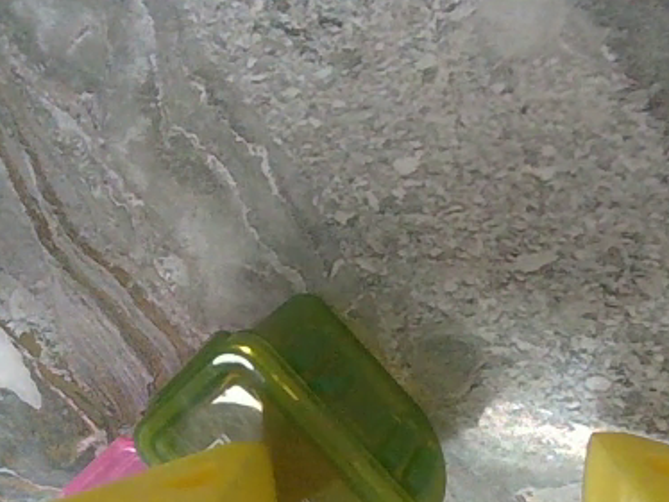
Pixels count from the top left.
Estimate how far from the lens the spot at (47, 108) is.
12.7 cm

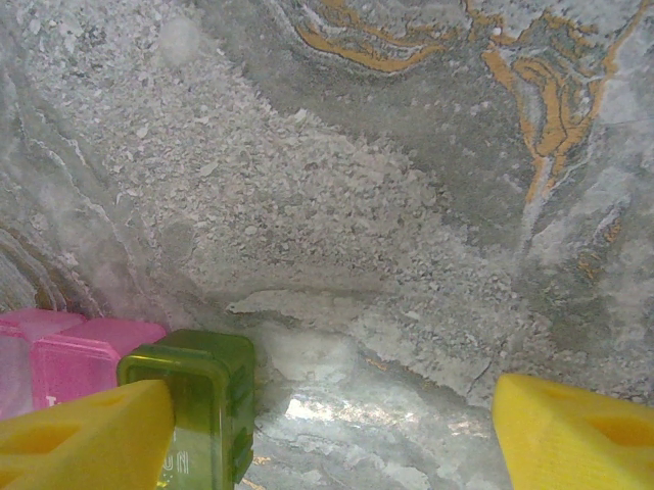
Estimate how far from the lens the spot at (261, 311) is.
11.2 cm

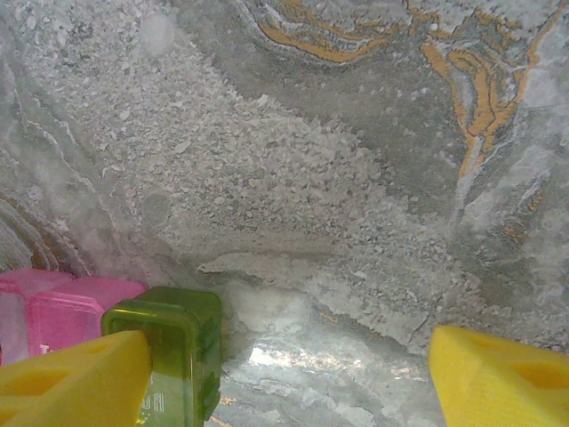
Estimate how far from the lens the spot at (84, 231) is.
12.3 cm

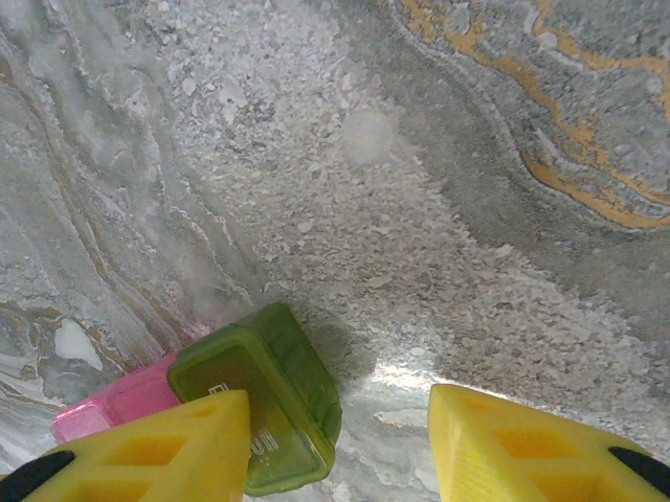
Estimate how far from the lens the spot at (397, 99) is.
8.8 cm

